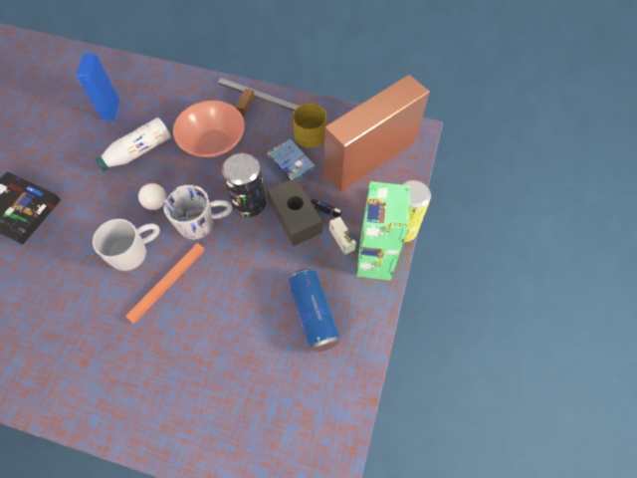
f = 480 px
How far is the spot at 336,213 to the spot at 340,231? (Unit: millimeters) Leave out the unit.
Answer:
51
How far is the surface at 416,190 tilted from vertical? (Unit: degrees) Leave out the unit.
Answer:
90
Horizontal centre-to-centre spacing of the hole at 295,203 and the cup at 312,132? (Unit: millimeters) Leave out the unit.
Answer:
198
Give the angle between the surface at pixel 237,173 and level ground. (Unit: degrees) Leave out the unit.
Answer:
0
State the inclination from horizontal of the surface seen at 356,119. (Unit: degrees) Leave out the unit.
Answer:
0
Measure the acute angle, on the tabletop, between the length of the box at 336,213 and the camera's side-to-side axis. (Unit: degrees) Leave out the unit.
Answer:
24
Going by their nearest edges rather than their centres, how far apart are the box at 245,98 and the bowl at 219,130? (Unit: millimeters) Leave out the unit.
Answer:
25
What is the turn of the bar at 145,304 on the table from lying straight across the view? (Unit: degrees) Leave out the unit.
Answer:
53
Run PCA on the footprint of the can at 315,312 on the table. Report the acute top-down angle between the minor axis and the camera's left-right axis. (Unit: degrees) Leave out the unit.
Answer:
18
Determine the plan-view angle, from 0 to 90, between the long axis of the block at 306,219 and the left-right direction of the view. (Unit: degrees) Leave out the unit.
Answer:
63
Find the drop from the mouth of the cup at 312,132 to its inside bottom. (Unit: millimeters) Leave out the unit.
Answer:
55
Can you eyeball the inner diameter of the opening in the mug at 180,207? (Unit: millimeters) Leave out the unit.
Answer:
73
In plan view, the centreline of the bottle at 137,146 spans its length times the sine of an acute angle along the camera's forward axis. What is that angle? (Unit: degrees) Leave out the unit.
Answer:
39
